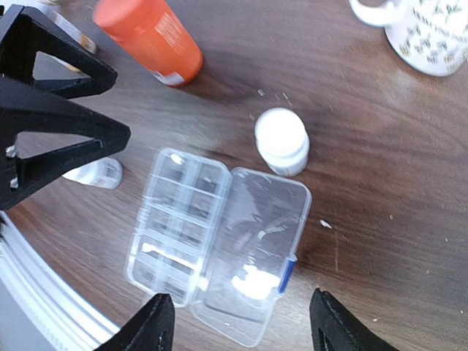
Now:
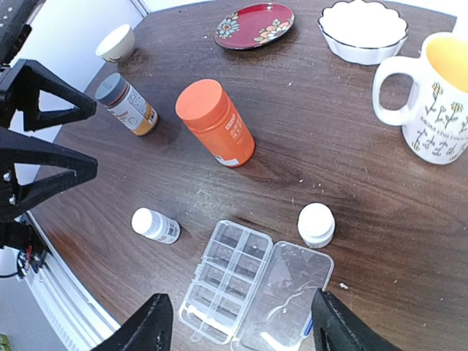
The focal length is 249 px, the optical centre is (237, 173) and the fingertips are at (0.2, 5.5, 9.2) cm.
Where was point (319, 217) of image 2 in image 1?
[284, 128]
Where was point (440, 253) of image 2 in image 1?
[443, 182]
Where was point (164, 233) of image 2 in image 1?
[101, 175]
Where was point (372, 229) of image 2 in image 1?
[357, 149]
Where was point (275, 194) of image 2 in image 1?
[230, 111]
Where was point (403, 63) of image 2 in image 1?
out of view
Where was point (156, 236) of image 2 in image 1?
[92, 180]
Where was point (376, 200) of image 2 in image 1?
[360, 114]
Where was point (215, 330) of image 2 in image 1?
[171, 290]
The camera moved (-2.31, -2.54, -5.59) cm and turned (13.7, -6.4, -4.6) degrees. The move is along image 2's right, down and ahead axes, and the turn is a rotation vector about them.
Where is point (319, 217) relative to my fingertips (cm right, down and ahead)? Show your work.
In image 1: (284, 128)
Lens distortion: too large to triangulate
Depth by eye ≈ 19.5 cm
Right of the camera ≈ 6.7 cm
Down from the camera ≈ 3.6 cm
From the fingertips = (right, down, depth) - fingertips = (6.7, 3.6, 19.5) - (0.2, 5.5, 9.2) = (6.5, -1.9, 10.3) cm
If I closed now, would that point be between the fingertips? no
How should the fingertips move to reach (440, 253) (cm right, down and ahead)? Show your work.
In image 1: (443, 182)
Lens distortion: too large to triangulate
Depth by eye ≈ 18.7 cm
Right of the camera ≈ 20.9 cm
Down from the camera ≈ 8.2 cm
From the fingertips = (right, down, depth) - fingertips = (20.9, 8.2, 18.7) - (0.2, 5.5, 9.2) = (20.7, 2.7, 9.5) cm
If I closed now, would that point be between the fingertips? no
